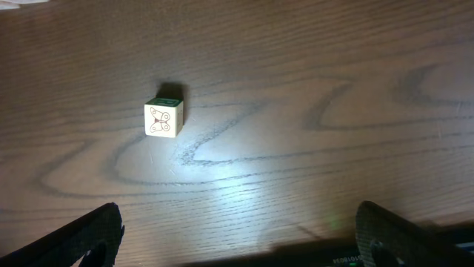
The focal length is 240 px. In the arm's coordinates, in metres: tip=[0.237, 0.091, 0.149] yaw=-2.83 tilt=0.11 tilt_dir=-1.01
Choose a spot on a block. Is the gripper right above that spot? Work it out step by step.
Block: at (164, 108)
Spot straight below the gripper: (239, 115)
Offset right in the picture ≈ -0.069 m
Offset up in the picture ≈ 0.014 m
Picture right, in the arm's axes = (cos(yaw), sin(yaw)) = (cos(-2.83), sin(-2.83)) = (-0.952, -0.307)
Picture up, in the arm's axes = (-sin(yaw), cos(yaw)) = (0.307, -0.952)
Move = offset right * picture right + offset up * picture up = -0.069 * (-0.952, -0.307) + 0.014 * (0.307, -0.952) = (0.070, 0.008) m
New position = tip + move = (0.237, 0.091) + (0.070, 0.008) = (0.307, 0.099) m
Distance to move = sqrt(0.070^2 + 0.008^2) = 0.070 m
Lined up (within 0.02 m)? 0.070 >= 0.02, so no
